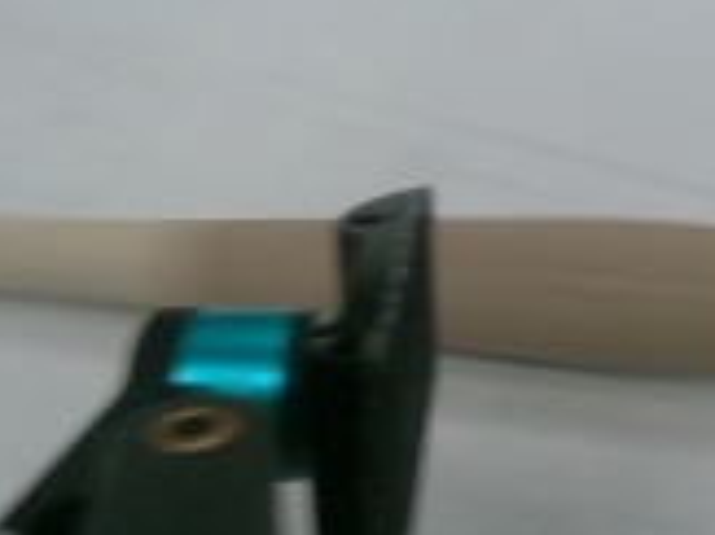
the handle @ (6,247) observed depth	18.4 cm.
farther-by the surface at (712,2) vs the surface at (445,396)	4.5 cm.
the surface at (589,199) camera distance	17.2 cm.
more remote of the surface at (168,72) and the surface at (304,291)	The surface at (168,72).
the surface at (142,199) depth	18.8 cm.
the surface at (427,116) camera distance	19.0 cm.
